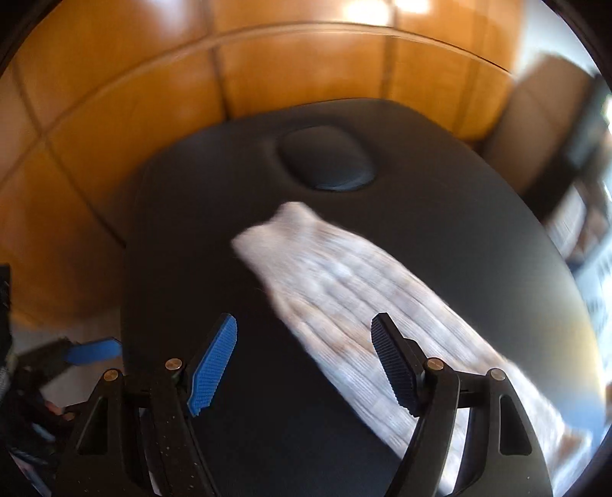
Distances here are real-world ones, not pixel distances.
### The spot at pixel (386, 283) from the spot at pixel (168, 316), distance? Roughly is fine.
199 millimetres

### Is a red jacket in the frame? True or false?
False

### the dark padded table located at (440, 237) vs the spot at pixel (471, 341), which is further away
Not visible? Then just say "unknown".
The dark padded table located at (440, 237)

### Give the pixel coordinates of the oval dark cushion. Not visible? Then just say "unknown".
(329, 161)

